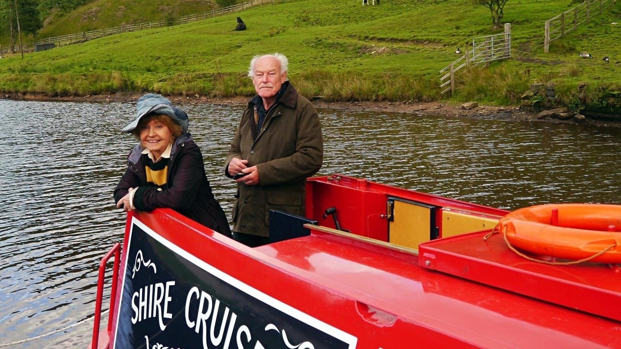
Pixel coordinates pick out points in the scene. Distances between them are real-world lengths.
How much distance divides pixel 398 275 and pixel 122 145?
715 inches

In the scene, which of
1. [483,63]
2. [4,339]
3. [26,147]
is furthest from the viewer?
[483,63]

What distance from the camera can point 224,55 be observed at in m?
45.9

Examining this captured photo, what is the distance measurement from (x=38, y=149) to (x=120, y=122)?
23.3ft

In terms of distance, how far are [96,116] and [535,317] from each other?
29305mm

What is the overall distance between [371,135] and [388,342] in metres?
17.9

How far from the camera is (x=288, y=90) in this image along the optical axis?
4824 mm

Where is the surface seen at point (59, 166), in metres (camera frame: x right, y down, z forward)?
(-6.58, -0.20, 16.50)

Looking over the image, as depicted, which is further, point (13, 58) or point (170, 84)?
point (13, 58)

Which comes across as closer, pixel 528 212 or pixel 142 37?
pixel 528 212

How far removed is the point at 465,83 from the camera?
27.6 meters

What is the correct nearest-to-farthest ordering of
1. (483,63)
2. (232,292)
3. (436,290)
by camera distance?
(436,290) → (232,292) → (483,63)

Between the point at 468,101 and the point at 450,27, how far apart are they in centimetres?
1593

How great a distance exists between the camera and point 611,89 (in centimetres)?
2148

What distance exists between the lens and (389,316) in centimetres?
266

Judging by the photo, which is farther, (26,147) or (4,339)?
(26,147)

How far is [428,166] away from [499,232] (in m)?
12.3

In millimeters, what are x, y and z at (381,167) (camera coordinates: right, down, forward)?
(1710, -158, 15148)

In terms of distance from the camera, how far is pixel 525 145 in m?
17.9

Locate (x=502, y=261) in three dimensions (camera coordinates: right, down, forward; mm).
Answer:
(866, 395, 2842)

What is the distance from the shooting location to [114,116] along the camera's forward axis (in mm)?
28984

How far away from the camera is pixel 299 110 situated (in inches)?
190

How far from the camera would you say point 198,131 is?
22875 mm
